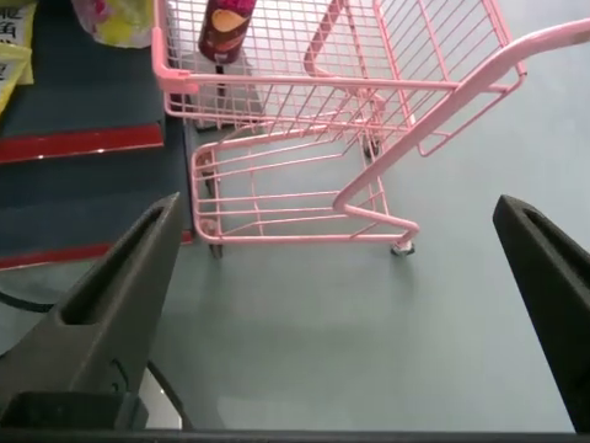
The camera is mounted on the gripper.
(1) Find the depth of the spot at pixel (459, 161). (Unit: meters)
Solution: Approximately 1.403 meters
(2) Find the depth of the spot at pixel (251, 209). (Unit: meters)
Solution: Approximately 1.202 meters
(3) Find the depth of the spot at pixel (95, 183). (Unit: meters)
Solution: Approximately 1.055 meters
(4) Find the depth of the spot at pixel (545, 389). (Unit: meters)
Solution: Approximately 1.211 meters
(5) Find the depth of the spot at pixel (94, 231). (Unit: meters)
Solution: Approximately 1.020 meters
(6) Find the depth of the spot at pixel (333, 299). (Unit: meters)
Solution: Approximately 1.190 meters
